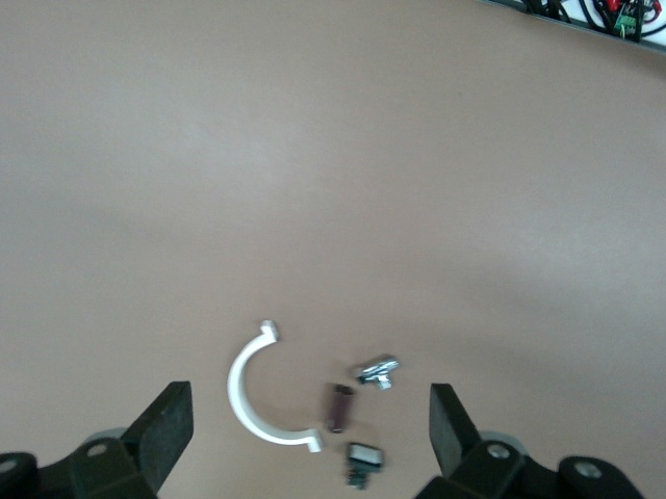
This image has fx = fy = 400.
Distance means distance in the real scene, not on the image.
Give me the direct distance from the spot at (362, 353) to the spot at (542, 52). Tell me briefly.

Somewhere around 46.8 cm.

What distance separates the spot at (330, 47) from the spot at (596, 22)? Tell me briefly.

Close to 33.5 cm.

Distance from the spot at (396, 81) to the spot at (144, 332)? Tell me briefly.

Just about 50.5 cm.

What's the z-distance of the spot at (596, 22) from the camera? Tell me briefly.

Looks like 50.0 cm.

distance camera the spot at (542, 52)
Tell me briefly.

I'd estimate 51.6 cm.

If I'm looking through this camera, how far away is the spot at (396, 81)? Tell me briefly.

Around 53.2 cm.

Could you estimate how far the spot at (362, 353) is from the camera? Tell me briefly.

That's 57.6 cm.

